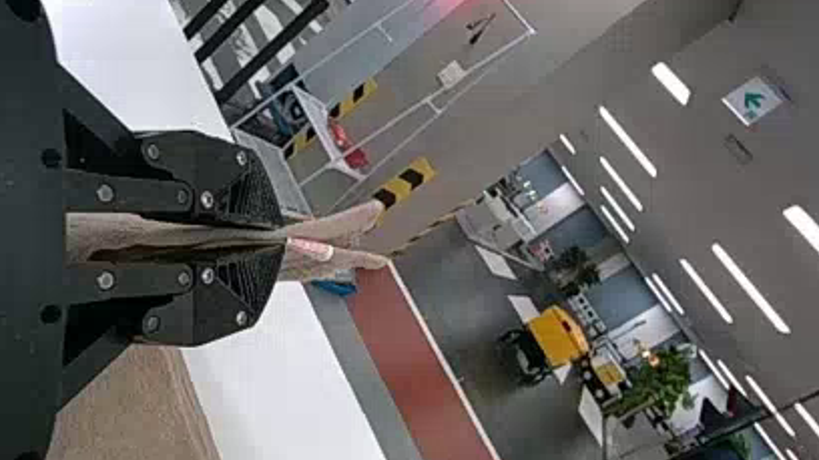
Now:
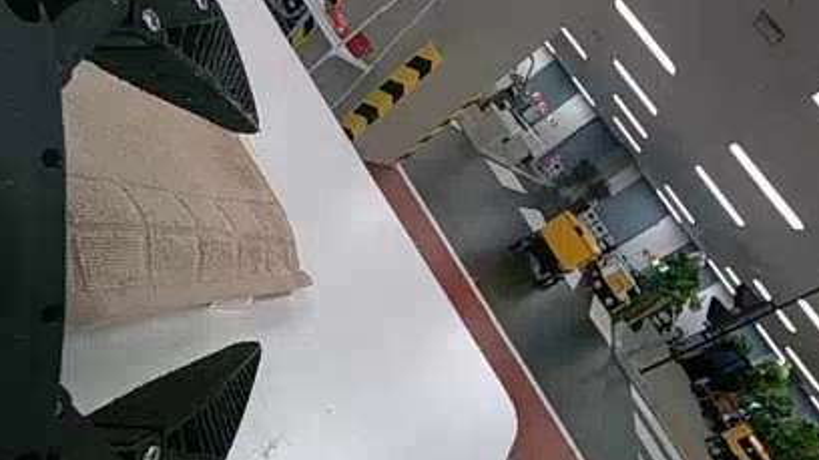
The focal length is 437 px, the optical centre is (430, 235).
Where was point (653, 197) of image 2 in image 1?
[642, 284]
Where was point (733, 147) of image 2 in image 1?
[715, 247]
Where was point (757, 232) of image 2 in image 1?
[745, 330]
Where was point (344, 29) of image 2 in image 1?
[343, 142]
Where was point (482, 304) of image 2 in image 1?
[466, 407]
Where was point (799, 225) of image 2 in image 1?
[785, 329]
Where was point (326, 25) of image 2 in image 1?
[326, 138]
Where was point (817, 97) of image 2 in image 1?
[788, 213]
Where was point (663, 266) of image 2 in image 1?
[653, 359]
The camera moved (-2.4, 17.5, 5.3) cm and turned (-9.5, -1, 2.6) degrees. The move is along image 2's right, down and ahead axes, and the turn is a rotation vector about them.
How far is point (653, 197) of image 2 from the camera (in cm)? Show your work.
Match in image 1: (642, 284)
Lens distortion: small
With the camera's turn undone = (642, 284) rotated by (9.5, 1, -2.6) degrees = (651, 202)
Disparity in y = 202 - 197 = 5 px, too small to triangulate
Depth by eye ≈ 1063.8 cm
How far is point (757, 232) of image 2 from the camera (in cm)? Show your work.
Match in image 1: (745, 330)
Lens distortion: small
With the camera's turn undone = (745, 330) rotated by (9.5, 1, -2.6) degrees = (753, 243)
Disparity in y = 243 - 232 = 11 px
Pixels from centre = 243 - 235 = 8 px
Depth = (focal length × move down - pixels from centre × move ahead) / disparity = (437 × 17.5 - 8 × 5.3) / 11 = (7647.5 - 42.4) / 11 = 7605.1 / 11 = 691.4 cm
